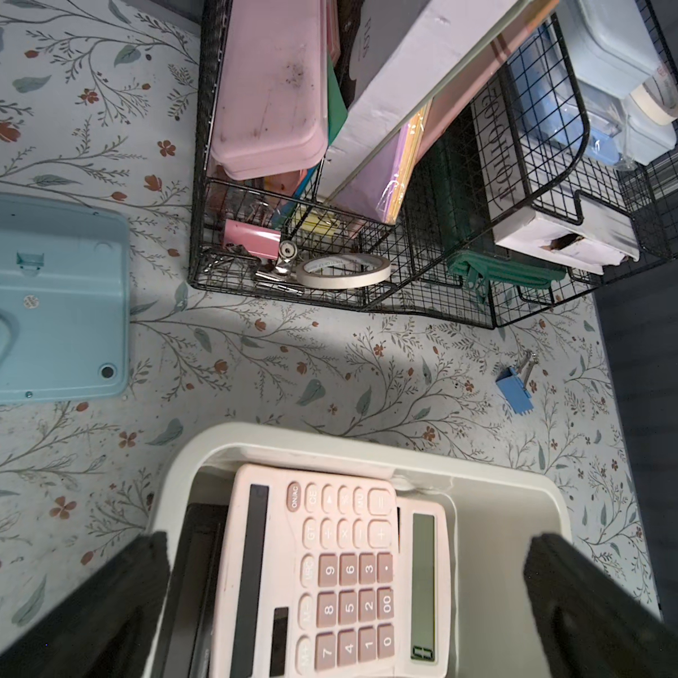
How far should the end effector advance along its axis to be level with the pale blue tray at x=31, y=257?
Answer:
19.5 cm.
How far should you strafe to line up with the pale blue tray at x=31, y=257?
Answer:
21.3 cm to the left.
The calculator at x=333, y=601 is the target. How far do I shift sideways and vertically to align?
Answer:
0.6 cm to the left and 17.6 cm down.
Suppose you drive the end effector forward by 12 cm. Would you still come up short of the calculator at x=333, y=601?
Answer:
No.
